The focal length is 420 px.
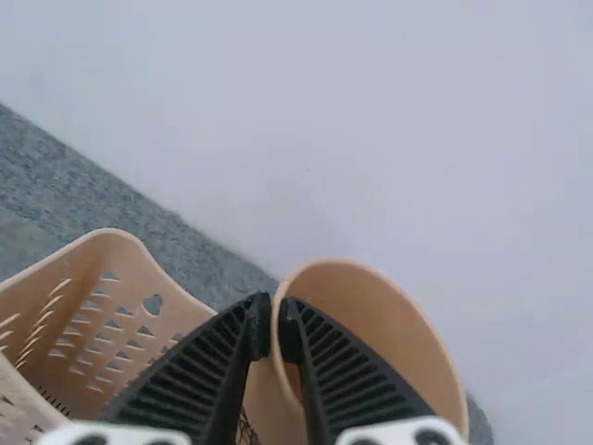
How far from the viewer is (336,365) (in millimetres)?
94

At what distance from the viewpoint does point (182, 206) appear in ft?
1.449

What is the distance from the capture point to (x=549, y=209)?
1.321 feet

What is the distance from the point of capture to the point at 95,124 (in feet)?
1.309

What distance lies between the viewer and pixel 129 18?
0.338 meters

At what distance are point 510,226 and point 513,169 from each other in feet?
0.216

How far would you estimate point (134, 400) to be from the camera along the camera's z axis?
8.1cm

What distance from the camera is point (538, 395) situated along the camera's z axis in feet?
1.901

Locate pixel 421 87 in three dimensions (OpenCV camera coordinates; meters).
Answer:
(0.096, -0.113, 0.349)

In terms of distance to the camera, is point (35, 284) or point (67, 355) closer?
point (35, 284)

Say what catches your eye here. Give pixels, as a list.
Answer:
- tan paper cup (380, 344)

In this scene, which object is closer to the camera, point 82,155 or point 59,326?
point 59,326

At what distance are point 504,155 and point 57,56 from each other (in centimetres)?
40.2

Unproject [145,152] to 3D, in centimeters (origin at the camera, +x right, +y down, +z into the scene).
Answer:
(-15.7, -6.9, 41.2)

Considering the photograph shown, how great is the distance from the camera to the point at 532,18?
1.038ft

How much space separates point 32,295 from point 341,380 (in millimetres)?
158

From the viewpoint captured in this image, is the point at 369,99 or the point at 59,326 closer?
the point at 59,326

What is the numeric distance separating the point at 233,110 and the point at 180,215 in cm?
13.0
